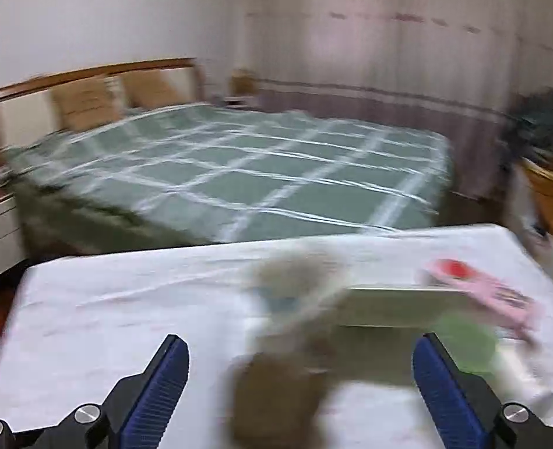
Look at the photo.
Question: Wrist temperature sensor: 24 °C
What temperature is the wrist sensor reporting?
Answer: 24 °C

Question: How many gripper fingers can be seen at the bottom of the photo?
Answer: Two fingers

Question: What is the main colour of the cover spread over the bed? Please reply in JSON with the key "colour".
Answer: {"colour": "green"}

Question: distance from camera to the green checked cover at column 242, row 170? Tell me briefly.
Answer: Somewhere near 132 centimetres.

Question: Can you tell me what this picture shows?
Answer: A gripper is held over a white-covered surface with several blurry objects on it, and a bed stands in the background.

